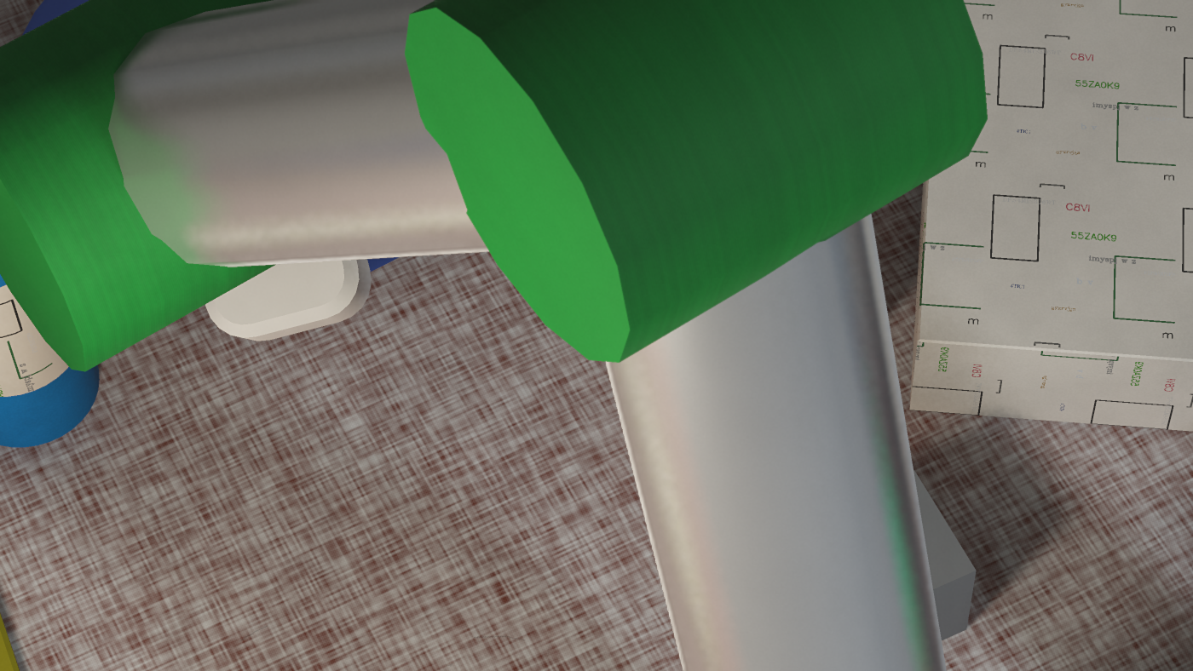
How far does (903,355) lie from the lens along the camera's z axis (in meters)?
1.345

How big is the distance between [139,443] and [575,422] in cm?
17.8

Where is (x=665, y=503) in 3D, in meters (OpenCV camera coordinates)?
(0.019, 0.046, 0.896)

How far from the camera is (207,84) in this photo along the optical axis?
930mm

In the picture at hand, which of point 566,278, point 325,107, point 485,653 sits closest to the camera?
point 566,278

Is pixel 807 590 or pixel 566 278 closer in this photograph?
pixel 566 278

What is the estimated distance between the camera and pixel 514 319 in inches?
53.47

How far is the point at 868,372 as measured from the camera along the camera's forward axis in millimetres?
868

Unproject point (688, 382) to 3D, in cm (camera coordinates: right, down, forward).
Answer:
(2.4, 1.2, 84.9)

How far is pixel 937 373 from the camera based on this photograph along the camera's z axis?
4.277 feet

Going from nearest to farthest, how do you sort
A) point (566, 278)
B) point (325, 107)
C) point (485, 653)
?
point (566, 278) < point (325, 107) < point (485, 653)

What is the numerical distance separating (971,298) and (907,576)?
1.253ft

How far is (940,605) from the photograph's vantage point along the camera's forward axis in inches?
49.05

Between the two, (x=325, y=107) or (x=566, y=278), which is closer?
(x=566, y=278)

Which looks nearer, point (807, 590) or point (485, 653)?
point (807, 590)

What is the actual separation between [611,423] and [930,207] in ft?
0.512

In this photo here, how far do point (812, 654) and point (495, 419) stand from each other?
42.7cm

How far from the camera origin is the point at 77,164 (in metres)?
0.962

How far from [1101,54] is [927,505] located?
22.7cm

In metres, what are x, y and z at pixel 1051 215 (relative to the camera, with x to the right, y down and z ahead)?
(0.183, -0.048, 1.315)

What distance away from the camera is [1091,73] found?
1.352 metres

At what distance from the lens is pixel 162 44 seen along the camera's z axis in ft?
3.166

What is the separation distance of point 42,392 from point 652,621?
0.259m
